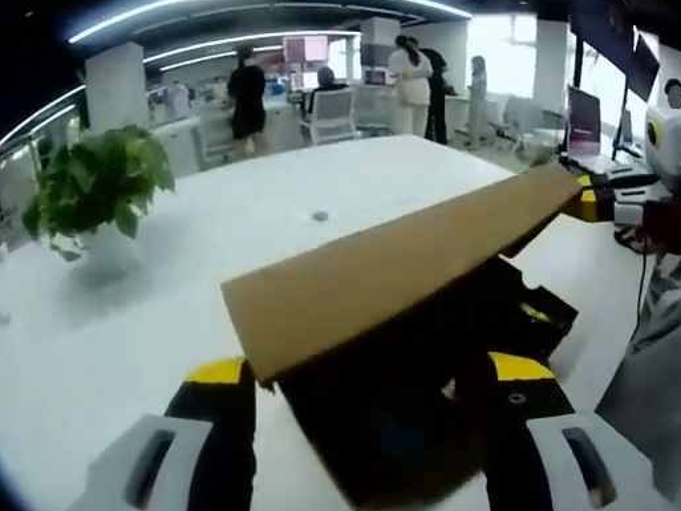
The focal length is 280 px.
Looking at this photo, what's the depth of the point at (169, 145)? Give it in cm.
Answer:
approximately 243.7 cm
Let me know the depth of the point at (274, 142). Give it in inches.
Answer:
approximately 114.2 in
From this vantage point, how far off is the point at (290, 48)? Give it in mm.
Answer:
approximately 2609 mm
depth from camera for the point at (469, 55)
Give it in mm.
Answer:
approximately 3983 mm
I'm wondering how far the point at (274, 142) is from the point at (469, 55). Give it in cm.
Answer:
approximately 427.8 cm
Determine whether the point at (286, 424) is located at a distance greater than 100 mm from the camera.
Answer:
yes
